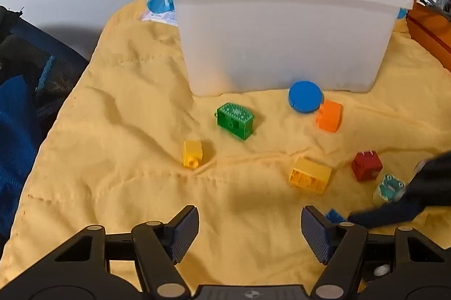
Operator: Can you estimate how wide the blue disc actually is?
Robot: To grasp the blue disc, the gripper must open about 40 mm.
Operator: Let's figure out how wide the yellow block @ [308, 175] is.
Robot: The true width of the yellow block @ [308, 175] is 31 mm.
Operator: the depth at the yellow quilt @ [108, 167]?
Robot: Relative to the camera, the yellow quilt sits at a depth of 226 mm.
